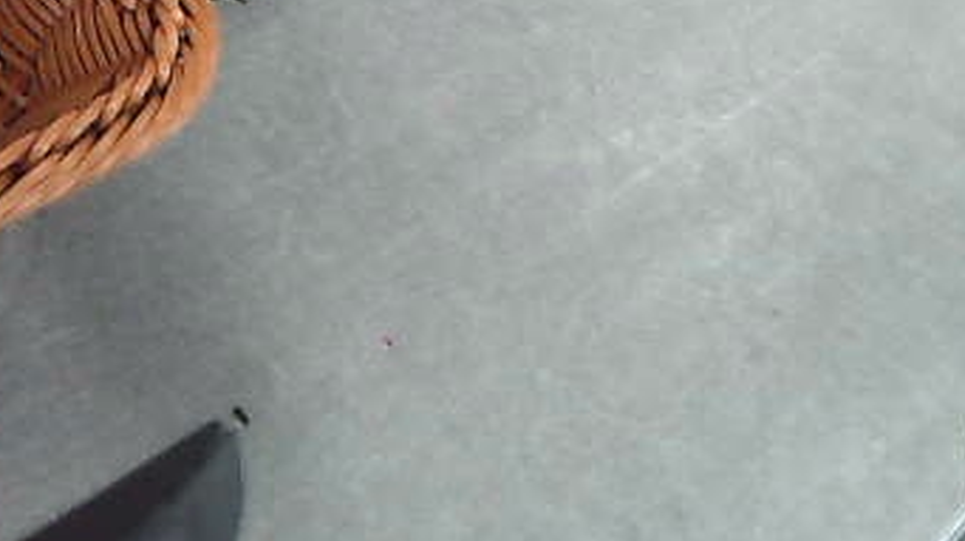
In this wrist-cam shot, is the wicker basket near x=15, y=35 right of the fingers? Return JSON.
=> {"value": false}
